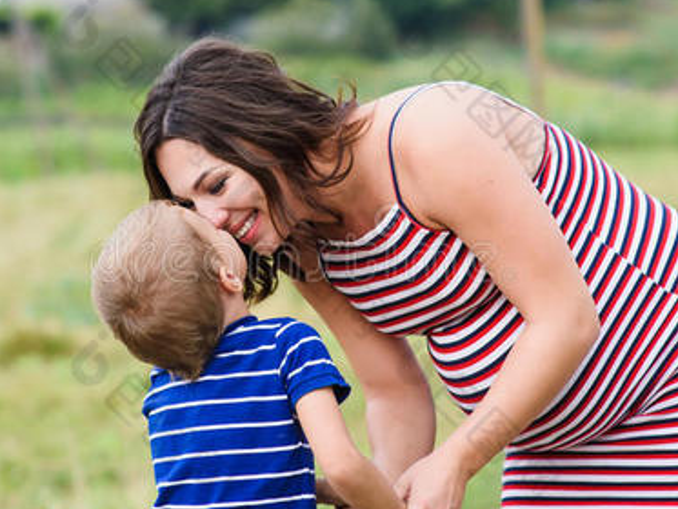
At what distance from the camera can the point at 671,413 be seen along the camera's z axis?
182 cm

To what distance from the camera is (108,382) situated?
7.15 meters

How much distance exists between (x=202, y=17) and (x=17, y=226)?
1663 centimetres

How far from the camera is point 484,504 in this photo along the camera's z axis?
467cm

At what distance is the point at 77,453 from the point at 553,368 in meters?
4.27

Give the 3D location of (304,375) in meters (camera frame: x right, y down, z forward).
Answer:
(-0.05, 0.17, 1.67)

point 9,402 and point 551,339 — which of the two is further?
point 9,402

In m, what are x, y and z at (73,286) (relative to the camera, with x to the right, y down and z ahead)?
(-2.41, 0.29, 10.74)

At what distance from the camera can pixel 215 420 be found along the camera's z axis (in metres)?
1.70

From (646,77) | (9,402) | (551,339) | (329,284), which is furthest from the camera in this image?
(646,77)

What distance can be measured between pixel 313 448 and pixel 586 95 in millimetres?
26530

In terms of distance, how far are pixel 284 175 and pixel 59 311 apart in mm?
8435

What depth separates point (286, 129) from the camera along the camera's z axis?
1.70 metres

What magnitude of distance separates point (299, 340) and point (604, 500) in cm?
56

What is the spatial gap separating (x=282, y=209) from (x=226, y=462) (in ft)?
1.23

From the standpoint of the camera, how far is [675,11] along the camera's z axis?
1561 inches

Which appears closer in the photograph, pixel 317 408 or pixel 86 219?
pixel 317 408

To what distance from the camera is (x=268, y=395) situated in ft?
5.57

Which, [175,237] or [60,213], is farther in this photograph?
[60,213]

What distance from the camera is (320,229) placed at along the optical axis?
6.05 ft

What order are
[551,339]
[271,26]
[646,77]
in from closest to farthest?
[551,339] → [271,26] → [646,77]

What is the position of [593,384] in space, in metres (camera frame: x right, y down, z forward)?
(0.37, 0.19, 1.75)

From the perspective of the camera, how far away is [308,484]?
1.76 metres
